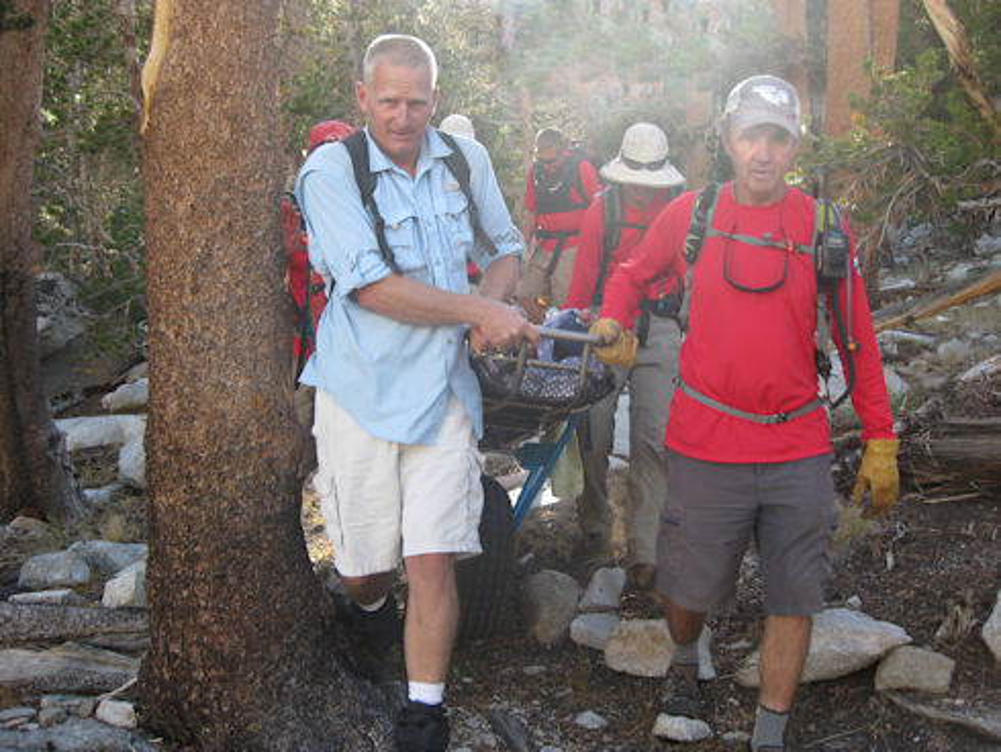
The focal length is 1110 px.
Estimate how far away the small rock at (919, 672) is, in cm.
400.0
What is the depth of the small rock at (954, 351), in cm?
858.6
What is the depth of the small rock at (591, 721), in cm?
414.8
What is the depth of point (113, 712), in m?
3.809
